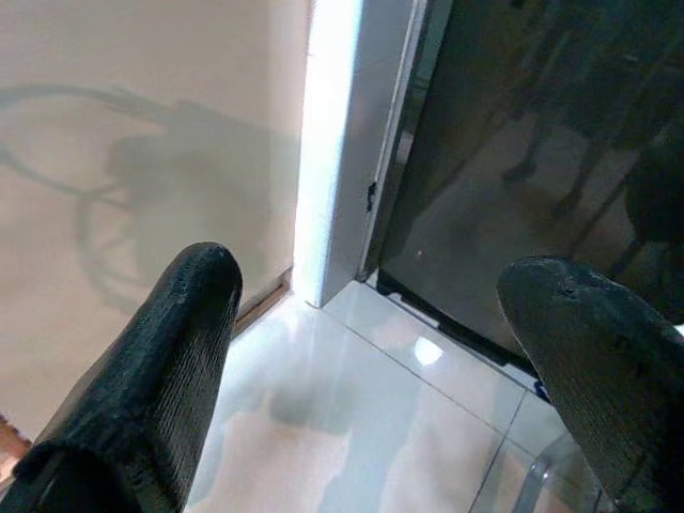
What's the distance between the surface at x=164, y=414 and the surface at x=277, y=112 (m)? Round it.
around 0.64 metres
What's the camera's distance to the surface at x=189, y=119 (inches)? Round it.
around 21 inches
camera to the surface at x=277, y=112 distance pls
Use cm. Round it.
around 65 centimetres
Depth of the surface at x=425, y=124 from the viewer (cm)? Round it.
around 78 centimetres
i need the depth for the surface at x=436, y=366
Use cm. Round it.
around 92 centimetres
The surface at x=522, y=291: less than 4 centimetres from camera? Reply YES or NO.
NO
